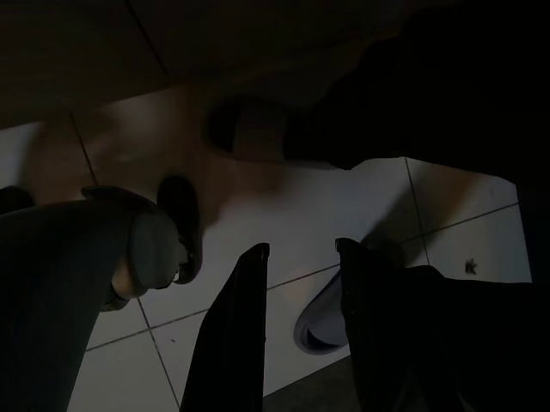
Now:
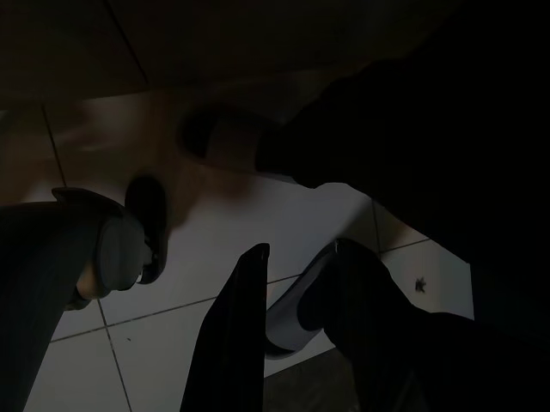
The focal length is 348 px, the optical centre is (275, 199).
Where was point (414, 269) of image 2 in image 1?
[463, 251]
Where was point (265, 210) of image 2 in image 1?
[298, 200]
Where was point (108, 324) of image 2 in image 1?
[151, 326]
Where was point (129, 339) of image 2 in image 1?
[173, 340]
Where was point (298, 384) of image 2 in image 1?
[348, 379]
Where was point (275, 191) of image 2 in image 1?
[307, 180]
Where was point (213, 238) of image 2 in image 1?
[248, 233]
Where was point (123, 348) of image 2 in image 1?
[168, 349]
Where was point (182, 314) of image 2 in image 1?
hidden
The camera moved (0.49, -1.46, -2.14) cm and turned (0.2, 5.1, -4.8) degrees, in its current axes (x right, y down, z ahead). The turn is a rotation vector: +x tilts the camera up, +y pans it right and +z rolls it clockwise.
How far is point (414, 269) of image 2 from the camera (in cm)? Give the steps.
In image 1: (463, 251)
Lens distortion: small
Corrected for the turn = (463, 251) rotated by (-0.2, -5.1, 4.8) degrees = (420, 264)
Disparity in x = 420 - 414 = 6 px, too small to triangulate
Depth: about 73.6 cm
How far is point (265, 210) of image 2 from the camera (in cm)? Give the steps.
In image 1: (298, 200)
Lens distortion: small
Corrected for the turn = (298, 200) rotated by (-0.2, -5.1, 4.8) degrees = (267, 202)
Disparity in y = 202 - 210 = -8 px, too small to triangulate
Depth: about 63.0 cm
